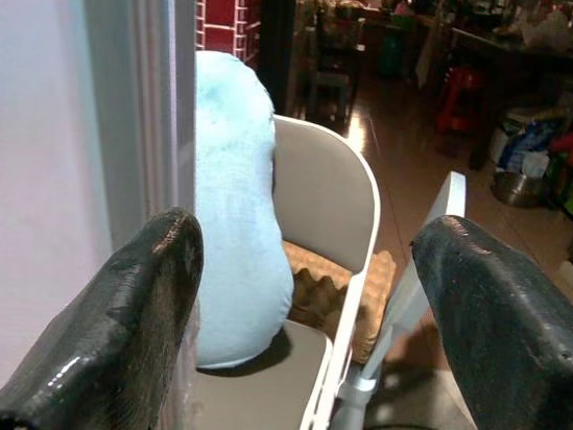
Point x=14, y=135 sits 0.13m from the camera.
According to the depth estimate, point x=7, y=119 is 0.13m from the camera.
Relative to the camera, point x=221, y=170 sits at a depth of 0.53m.
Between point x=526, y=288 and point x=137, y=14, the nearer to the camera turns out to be point x=526, y=288.
